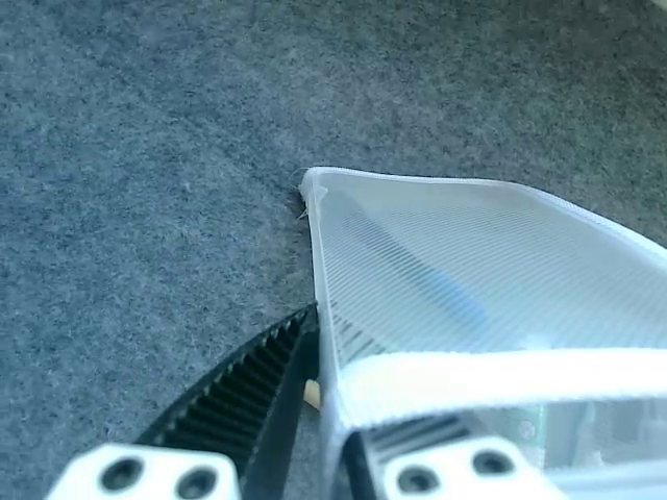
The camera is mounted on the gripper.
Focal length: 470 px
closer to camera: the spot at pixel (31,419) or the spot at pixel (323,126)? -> The spot at pixel (31,419).
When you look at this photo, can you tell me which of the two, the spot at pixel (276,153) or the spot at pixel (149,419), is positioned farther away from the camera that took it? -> The spot at pixel (276,153).
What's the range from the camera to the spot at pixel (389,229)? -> About 10.0 in.
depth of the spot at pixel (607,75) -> About 13.0 in.
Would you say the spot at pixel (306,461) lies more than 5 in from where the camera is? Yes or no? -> Yes.
